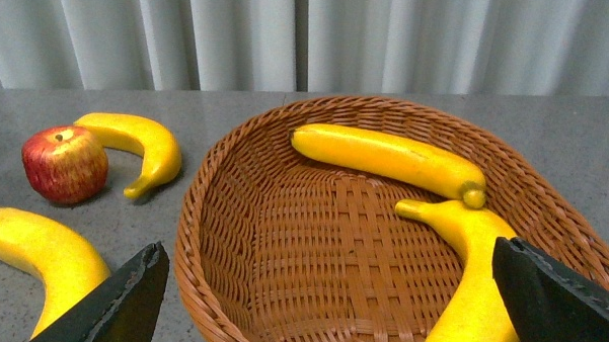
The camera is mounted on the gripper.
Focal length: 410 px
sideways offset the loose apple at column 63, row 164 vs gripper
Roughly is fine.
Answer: Left: 21 centimetres
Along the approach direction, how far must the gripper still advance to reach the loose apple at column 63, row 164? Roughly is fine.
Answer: 23 centimetres
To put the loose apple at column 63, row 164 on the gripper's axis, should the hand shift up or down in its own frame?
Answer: Down
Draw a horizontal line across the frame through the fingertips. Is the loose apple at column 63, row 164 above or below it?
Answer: Above
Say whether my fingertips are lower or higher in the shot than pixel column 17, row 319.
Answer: Higher
